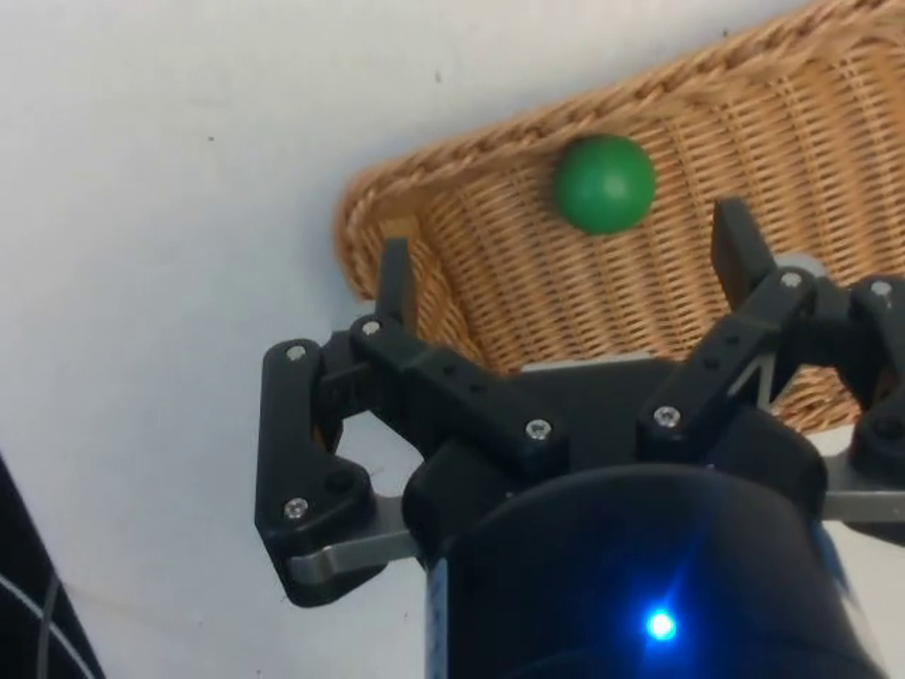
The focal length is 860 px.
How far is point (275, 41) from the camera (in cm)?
38.7
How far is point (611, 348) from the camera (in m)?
0.448
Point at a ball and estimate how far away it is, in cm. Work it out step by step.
Pixel: (601, 184)
Endpoints: (553, 185), (656, 185)
Apparent span = 656 - 553 = 103 px
Actual span: about 4.4 cm
Depth = focal length * actual span / apparent span = 860 * 4.4 / 103 = 36.7 cm
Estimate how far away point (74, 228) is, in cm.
44.7
